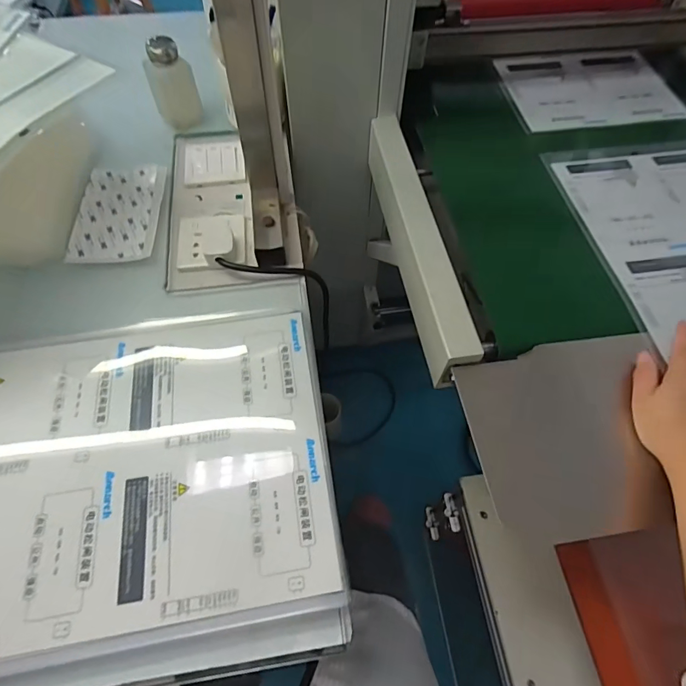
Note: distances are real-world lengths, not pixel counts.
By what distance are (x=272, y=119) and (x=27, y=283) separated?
1.263 feet

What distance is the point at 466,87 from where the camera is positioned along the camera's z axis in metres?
0.846

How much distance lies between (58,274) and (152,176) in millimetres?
184

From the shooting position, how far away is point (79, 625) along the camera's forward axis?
33.6cm

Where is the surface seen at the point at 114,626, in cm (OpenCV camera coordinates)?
(-17.7, 22.0, 33.2)

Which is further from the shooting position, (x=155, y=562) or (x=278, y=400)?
(x=278, y=400)

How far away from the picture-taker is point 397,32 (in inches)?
21.51

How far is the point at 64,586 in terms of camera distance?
0.346 metres

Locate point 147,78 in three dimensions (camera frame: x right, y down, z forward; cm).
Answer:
(-28.5, -38.4, 62.2)

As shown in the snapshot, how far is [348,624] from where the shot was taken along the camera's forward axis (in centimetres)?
35.7

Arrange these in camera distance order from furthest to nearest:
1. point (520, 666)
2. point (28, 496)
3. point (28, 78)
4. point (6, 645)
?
point (520, 666) → point (28, 78) → point (28, 496) → point (6, 645)

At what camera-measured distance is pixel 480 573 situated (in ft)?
2.145

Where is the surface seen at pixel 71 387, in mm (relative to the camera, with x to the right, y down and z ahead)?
(-270, 44, 425)

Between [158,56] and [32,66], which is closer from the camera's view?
[32,66]

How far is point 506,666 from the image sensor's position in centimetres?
59.6

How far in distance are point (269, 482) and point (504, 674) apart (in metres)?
0.501

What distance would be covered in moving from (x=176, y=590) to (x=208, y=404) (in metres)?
0.160

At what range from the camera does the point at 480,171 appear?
0.948 m

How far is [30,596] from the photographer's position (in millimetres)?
343

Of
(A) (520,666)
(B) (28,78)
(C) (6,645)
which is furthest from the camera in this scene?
(A) (520,666)

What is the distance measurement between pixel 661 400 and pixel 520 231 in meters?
0.230

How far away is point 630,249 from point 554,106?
317 mm

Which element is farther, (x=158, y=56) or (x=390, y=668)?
(x=158, y=56)
